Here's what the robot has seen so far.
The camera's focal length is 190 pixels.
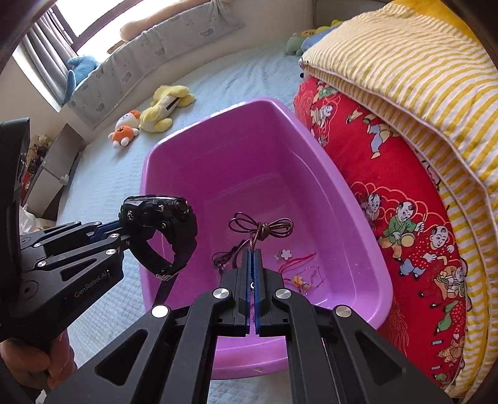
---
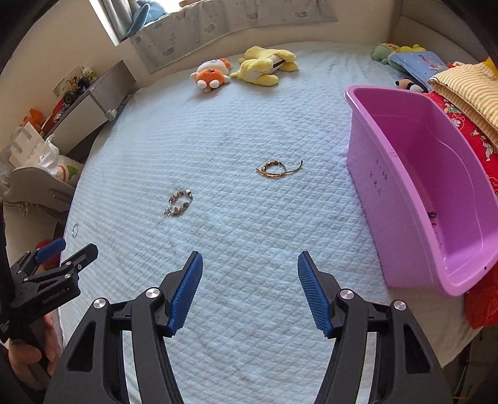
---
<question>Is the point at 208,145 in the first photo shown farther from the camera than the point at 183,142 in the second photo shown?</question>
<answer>Nope.</answer>
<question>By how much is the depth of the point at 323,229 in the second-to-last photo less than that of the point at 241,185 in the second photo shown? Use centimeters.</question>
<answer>14.4 centimetres.</answer>
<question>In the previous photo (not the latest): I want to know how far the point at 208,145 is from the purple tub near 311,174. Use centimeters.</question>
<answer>19.2 centimetres.</answer>
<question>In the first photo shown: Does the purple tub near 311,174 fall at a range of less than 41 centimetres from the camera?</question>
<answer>Yep.</answer>
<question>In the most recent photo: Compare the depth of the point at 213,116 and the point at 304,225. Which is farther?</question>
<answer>The point at 213,116.</answer>
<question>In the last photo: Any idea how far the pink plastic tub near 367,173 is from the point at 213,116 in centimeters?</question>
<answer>47.3 centimetres.</answer>
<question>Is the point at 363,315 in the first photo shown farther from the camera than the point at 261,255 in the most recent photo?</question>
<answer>Nope.</answer>
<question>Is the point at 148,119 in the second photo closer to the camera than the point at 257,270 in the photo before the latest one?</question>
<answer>Nope.</answer>
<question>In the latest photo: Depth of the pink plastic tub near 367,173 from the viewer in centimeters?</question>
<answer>28.0 centimetres.</answer>
